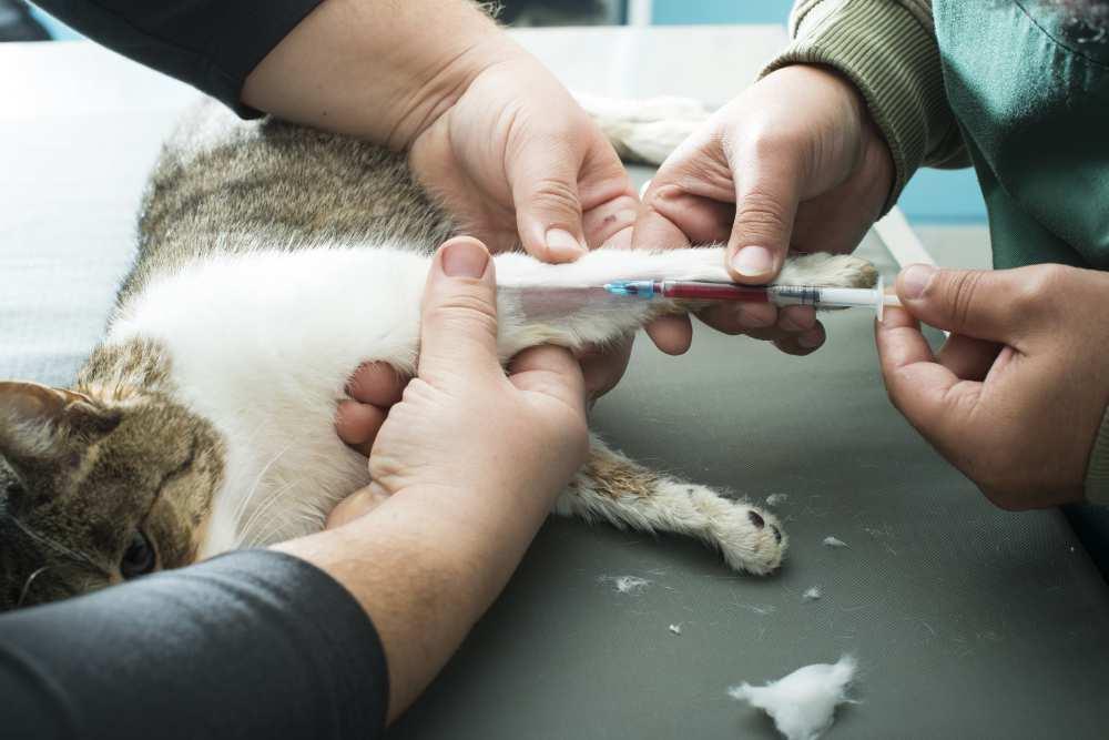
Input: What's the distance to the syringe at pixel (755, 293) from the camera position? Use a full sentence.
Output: The estimated depth of the syringe at pixel (755, 293) from the camera is 0.487 meters.
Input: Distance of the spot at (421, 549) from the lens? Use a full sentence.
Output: The spot at (421, 549) lies at roughly 0.406 meters from the camera.
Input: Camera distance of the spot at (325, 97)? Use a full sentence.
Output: Measured from the camera, the spot at (325, 97) is 0.597 meters away.
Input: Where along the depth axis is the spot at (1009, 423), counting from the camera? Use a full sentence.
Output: Looking through the camera, the spot at (1009, 423) is about 0.440 meters away.
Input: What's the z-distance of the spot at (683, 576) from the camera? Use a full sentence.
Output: The picture puts the spot at (683, 576) at a depth of 0.463 meters.
